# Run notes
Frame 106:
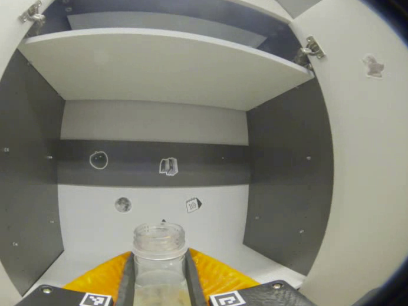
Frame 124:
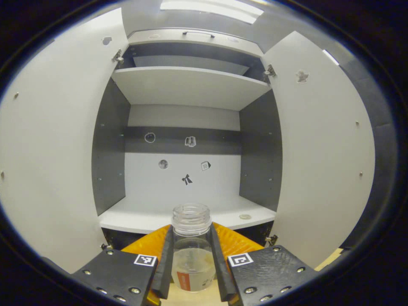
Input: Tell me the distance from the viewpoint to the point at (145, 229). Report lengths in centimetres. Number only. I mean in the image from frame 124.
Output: 23.1
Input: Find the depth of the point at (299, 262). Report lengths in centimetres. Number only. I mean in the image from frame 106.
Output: 28.6
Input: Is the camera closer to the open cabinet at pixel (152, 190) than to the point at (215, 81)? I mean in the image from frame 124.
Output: No
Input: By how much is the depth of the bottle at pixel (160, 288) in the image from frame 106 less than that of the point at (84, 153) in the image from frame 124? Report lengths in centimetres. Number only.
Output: 9.4
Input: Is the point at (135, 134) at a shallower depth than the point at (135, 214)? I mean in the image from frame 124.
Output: No
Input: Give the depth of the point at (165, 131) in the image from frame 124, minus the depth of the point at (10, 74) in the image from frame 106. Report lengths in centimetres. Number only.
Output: 38.6
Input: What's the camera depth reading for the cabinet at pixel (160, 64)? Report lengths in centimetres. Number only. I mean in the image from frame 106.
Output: 27.2
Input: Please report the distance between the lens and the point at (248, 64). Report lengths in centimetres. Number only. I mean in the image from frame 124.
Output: 41.1
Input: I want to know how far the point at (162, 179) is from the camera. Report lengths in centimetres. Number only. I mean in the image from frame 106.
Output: 41.0
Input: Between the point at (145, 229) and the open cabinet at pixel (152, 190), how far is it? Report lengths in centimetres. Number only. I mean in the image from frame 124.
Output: 26.6
